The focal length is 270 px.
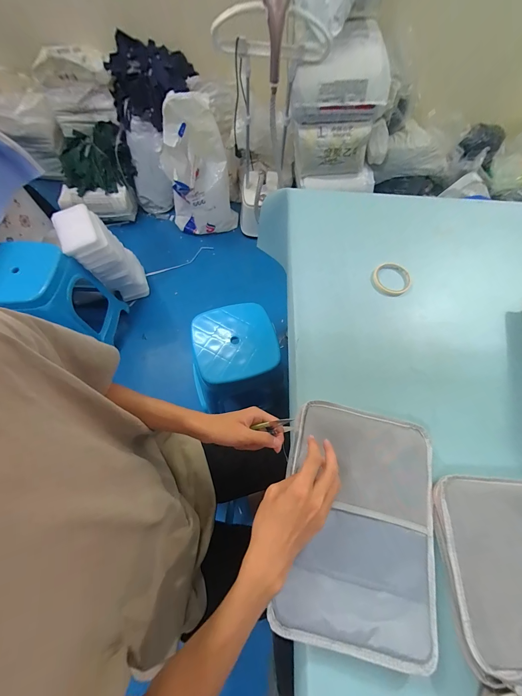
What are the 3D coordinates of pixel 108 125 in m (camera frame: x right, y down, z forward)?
(-0.876, -1.280, 1.530)

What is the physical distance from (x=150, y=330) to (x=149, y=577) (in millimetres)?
1212

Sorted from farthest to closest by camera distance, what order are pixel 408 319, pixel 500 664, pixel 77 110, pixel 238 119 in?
pixel 77 110, pixel 238 119, pixel 408 319, pixel 500 664

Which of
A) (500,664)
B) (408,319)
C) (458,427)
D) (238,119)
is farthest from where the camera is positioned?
(238,119)

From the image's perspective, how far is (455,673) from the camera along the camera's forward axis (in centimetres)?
36.1

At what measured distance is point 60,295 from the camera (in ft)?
3.481

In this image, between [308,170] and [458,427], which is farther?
[308,170]

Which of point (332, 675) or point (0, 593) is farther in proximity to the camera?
point (332, 675)

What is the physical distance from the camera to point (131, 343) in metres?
1.436

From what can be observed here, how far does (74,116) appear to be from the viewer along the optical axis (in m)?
1.531

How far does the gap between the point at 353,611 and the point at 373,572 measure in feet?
0.173

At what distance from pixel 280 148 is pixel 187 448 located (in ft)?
5.219

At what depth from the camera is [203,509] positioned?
55.2 centimetres

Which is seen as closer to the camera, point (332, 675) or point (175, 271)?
point (332, 675)

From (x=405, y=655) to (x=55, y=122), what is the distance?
2.561 m

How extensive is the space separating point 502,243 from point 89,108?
2.071m

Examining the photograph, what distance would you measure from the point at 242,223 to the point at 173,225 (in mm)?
480

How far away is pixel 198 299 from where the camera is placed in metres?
1.500

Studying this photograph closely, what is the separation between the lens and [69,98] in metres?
1.455

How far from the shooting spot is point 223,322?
0.916 metres

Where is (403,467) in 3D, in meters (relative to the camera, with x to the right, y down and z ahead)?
(0.235, 0.198, 0.440)

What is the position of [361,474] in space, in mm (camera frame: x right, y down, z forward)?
(165, 206, 434)

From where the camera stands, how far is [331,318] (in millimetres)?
622
